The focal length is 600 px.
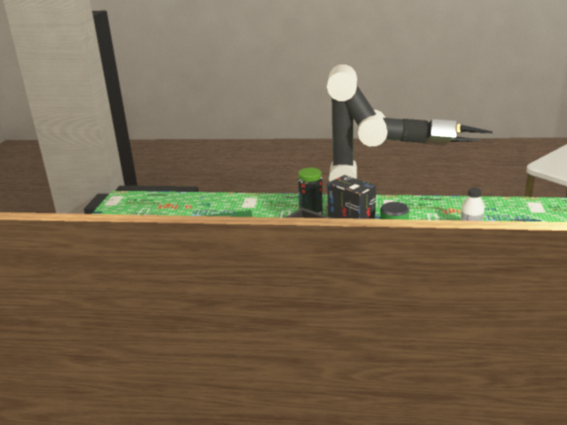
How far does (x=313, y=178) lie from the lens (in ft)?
4.968

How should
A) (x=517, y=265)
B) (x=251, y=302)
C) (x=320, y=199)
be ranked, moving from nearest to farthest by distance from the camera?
(x=517, y=265), (x=251, y=302), (x=320, y=199)

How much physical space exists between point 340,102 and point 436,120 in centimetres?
23.1

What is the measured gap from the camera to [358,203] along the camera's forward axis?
1353 millimetres

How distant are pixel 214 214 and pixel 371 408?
793 millimetres

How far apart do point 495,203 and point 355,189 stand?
19.28 inches

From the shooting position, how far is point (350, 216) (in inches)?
54.63

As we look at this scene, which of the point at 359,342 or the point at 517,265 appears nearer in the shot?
the point at 517,265

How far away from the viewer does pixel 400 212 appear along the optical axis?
1330mm

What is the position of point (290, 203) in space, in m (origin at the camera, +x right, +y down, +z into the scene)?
(0.019, -0.026, 1.677)

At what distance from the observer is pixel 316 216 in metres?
1.346

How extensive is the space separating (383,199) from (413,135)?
282mm

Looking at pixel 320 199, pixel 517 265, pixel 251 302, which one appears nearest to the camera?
pixel 517 265

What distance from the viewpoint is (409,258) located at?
78.8cm

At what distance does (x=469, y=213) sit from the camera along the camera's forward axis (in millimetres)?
1400

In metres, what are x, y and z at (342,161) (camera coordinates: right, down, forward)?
(0.148, -0.128, 1.507)

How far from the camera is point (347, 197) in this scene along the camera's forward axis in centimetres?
137.2

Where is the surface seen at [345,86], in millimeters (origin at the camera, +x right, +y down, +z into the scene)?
(145, -296, 1406)

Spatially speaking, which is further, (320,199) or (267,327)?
(320,199)

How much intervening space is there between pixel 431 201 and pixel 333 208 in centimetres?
37.0

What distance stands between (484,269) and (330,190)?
0.654m

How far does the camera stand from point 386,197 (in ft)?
5.524
